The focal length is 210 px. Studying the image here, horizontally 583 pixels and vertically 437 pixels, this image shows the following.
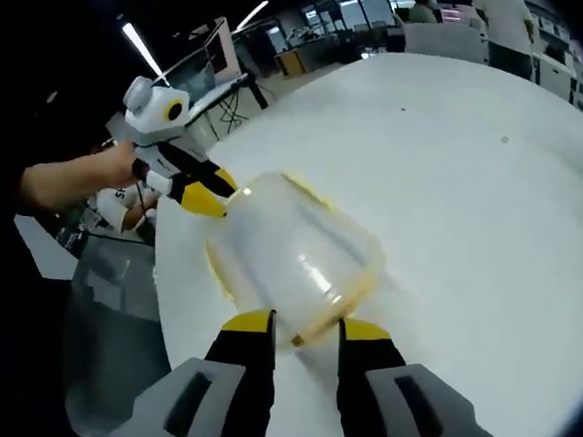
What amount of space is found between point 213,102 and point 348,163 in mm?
541

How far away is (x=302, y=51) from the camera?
3.685 m

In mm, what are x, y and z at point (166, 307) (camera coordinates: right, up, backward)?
(-212, -147, -287)

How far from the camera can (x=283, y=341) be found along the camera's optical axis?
178 millimetres

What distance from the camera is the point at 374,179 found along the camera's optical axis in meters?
0.256

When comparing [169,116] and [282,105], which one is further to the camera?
[282,105]

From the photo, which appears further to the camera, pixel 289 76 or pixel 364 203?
pixel 289 76

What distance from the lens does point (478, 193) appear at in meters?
0.171

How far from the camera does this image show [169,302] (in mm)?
291

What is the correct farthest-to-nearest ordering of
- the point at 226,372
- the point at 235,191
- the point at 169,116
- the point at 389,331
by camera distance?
the point at 235,191
the point at 169,116
the point at 389,331
the point at 226,372

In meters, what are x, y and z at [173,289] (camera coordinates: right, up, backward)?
(-0.202, -0.118, -0.305)

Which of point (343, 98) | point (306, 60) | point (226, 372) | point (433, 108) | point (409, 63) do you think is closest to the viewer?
point (226, 372)

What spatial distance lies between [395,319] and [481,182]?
0.636 feet

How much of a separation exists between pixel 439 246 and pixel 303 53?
17.065ft

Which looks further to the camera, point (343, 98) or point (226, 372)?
point (343, 98)

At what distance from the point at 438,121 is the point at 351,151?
173 millimetres

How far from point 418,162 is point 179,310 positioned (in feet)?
1.330

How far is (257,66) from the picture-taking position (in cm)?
454.2

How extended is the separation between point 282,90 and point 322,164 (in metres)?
4.280

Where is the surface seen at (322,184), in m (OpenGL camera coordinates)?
(0.044, 0.048, -0.293)

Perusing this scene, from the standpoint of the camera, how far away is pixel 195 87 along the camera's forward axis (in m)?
4.596

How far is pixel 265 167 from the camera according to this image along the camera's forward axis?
1.294ft

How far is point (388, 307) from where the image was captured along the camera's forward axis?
0.522ft
